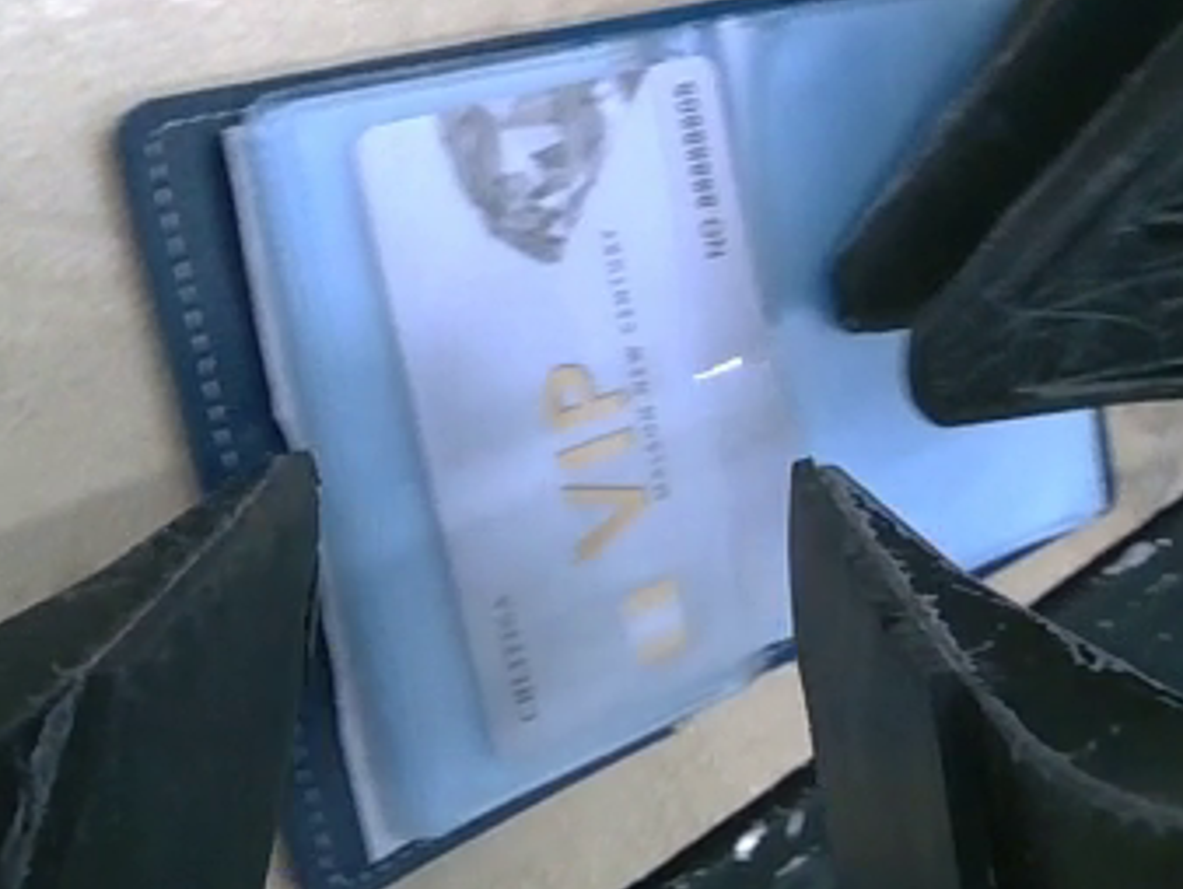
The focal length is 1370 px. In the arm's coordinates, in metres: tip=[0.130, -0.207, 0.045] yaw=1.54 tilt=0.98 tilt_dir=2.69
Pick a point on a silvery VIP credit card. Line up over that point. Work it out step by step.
Silvery VIP credit card: at (607, 428)
Spot straight below the gripper: (429, 456)
Offset right in the image ≈ 0.026 m
Offset up in the image ≈ 0.002 m
Image right, in the arm's axes = (cos(yaw), sin(yaw)) = (cos(1.54), sin(1.54)) = (0.031, 1.000)
Image up, in the arm's axes = (-sin(yaw), cos(yaw)) = (-1.000, 0.031)
Move = offset right · image right + offset up · image up = 0.026 · (0.031, 1.000) + 0.002 · (-1.000, 0.031) = (-0.001, 0.026) m
Target = tip + move = (0.130, -0.207) + (-0.001, 0.026) = (0.129, -0.181) m
Distance to move = √((-0.001)² + 0.026²) = 0.026 m
Lined up already (within 0.02 m)? 0.026 ≥ 0.02, so no
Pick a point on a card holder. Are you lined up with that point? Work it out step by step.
Card holder: at (824, 78)
Spot straight below the gripper: (429, 456)
Offset right in the image ≈ 0.063 m
Offset up in the image ≈ 0.053 m
Image right, in the arm's axes = (cos(yaw), sin(yaw)) = (cos(1.54), sin(1.54)) = (0.031, 1.000)
Image up, in the arm's axes = (-sin(yaw), cos(yaw)) = (-1.000, 0.031)
Move = offset right · image right + offset up · image up = 0.063 · (0.031, 1.000) + 0.053 · (-1.000, 0.031) = (-0.051, 0.065) m
Target = tip + move = (0.130, -0.207) + (-0.051, 0.065) = (0.079, -0.142) m
Distance to move = √((-0.051)² + 0.065²) = 0.083 m
Lined up (within 0.02 m)? 0.083 ≥ 0.02, so no
